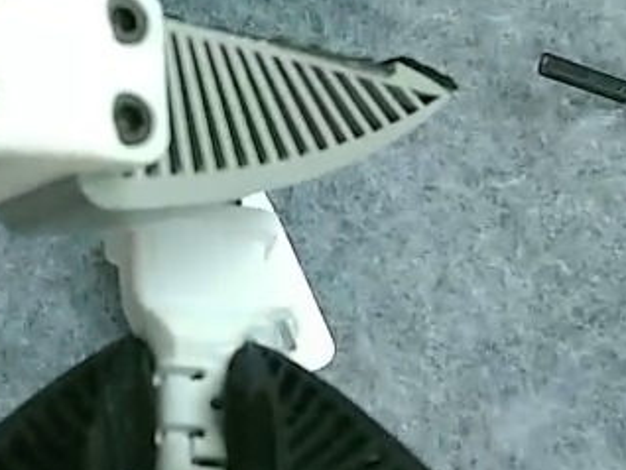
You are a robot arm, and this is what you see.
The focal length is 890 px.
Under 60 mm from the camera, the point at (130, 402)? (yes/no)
no

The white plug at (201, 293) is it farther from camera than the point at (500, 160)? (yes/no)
no

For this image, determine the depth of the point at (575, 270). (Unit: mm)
239 mm

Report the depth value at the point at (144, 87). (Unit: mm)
104 mm

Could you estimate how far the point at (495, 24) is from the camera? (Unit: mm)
251 mm

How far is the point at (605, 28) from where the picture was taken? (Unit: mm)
256 mm

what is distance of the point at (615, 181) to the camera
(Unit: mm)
246 mm

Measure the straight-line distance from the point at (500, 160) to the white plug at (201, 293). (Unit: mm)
134 mm

